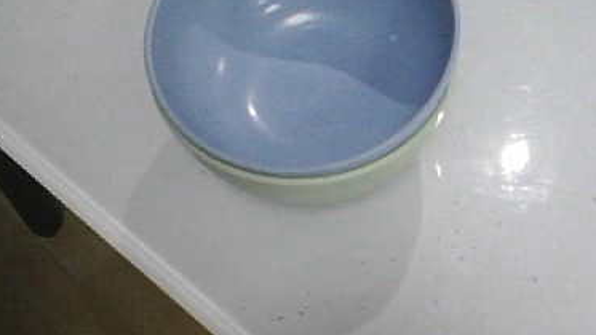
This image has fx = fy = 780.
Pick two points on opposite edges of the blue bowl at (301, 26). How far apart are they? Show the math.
Physical size ≈ 13.1 cm
Opposite edges: (148, 32), (454, 46)
Size in the image = √((454 - 148)² + (46 - 32)²) = 306 px
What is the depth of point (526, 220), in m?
0.374
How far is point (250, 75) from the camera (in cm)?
38.5
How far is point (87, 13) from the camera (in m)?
0.433
